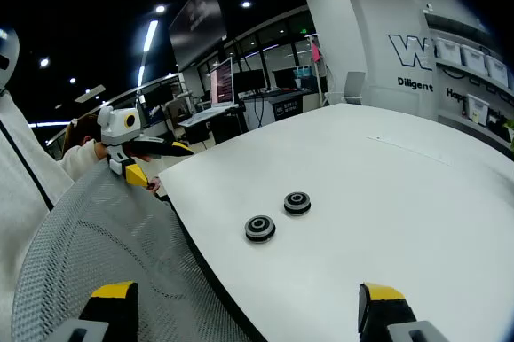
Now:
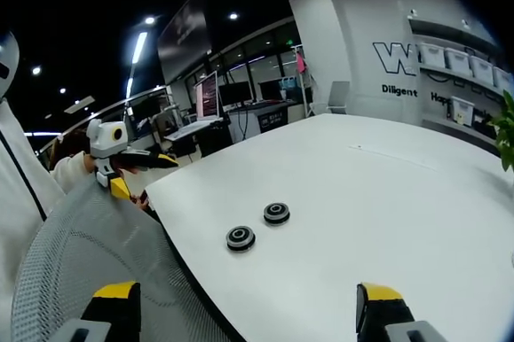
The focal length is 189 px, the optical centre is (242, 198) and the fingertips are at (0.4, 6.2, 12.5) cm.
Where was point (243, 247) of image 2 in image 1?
[263, 238]
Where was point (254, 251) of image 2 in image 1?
[273, 242]
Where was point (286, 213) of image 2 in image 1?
[307, 203]
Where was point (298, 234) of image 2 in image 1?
[318, 225]
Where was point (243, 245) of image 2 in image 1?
[263, 236]
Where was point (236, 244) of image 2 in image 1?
[255, 234]
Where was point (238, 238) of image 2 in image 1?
[257, 228]
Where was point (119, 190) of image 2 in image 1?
[135, 176]
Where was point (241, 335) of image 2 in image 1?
[257, 329]
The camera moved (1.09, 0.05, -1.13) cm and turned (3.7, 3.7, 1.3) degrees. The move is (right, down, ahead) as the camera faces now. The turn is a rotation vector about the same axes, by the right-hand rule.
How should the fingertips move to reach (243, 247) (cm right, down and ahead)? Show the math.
Match in image 1: (263, 238)
Lens distortion: small
Corrected for the turn = (263, 238) rotated by (-3.7, -3.7, -1.3) degrees = (252, 250)
Disparity in x = 252 - 243 = 9 px, too small to triangulate
Depth ~ 26.8 cm
Right of the camera ~ 0.2 cm
Down from the camera ~ 7.2 cm
Offset = (right, down, depth) - fingertips = (0.2, 7.2, 26.8) - (0.4, 6.2, 12.5) = (-0.2, 1.0, 14.3) cm
Is that point where the fingertips would close? no
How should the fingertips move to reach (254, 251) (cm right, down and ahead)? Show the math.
Match in image 1: (273, 242)
Lens distortion: small
Corrected for the turn = (273, 242) rotated by (-3.7, -3.7, -1.3) degrees = (262, 254)
Disparity in x = 262 - 254 = 8 px, too small to triangulate
Depth ~ 26.9 cm
Right of the camera ~ 1.7 cm
Down from the camera ~ 7.8 cm
Offset = (right, down, depth) - fingertips = (1.7, 7.8, 26.9) - (0.4, 6.2, 12.5) = (1.3, 1.6, 14.4) cm
Is that point where the fingertips would close? no
